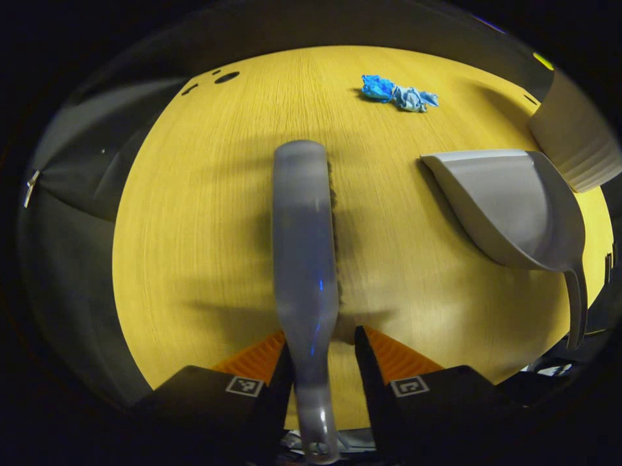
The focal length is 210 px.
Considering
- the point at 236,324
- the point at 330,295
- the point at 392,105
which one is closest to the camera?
the point at 330,295

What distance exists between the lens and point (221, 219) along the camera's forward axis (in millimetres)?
174

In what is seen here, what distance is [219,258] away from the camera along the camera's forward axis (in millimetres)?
163

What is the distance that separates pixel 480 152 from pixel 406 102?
4.26 inches

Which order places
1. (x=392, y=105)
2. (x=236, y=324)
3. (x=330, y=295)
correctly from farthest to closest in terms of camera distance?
1. (x=392, y=105)
2. (x=236, y=324)
3. (x=330, y=295)

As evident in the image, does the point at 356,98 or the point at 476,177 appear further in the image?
the point at 356,98

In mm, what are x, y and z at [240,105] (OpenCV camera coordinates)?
(-102, -199, 222)

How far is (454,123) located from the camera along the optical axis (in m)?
0.177

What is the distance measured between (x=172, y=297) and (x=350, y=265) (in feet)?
0.557

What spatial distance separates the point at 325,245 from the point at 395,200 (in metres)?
0.087

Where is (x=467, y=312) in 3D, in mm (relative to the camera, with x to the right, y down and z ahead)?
(132, 77, 127)

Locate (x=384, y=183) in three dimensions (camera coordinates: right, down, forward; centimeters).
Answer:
(6.3, -4.9, 16.7)

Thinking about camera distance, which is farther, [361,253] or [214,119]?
[214,119]

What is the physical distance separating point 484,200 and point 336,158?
154mm

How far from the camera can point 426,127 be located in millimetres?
180

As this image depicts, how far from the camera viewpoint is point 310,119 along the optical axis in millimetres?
197

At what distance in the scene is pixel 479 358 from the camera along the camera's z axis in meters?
0.110

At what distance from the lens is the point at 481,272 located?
13.4 centimetres

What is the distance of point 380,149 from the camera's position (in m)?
0.177

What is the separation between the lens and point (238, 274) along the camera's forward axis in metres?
0.157

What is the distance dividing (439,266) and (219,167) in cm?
23.1

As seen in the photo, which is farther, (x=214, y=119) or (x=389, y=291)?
(x=214, y=119)

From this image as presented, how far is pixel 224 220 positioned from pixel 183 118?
24.9 centimetres
